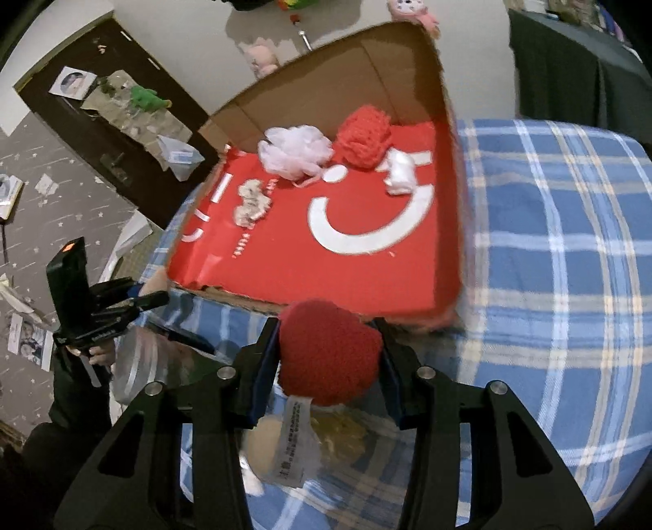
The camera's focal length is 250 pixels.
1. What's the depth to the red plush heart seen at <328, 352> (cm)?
8.9 cm.
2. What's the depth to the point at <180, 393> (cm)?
6.5 cm.
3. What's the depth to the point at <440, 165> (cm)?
21.9 cm.
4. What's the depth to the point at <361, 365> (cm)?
8.7 cm.
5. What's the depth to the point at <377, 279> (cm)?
19.8 cm.
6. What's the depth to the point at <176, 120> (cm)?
118.4 cm.
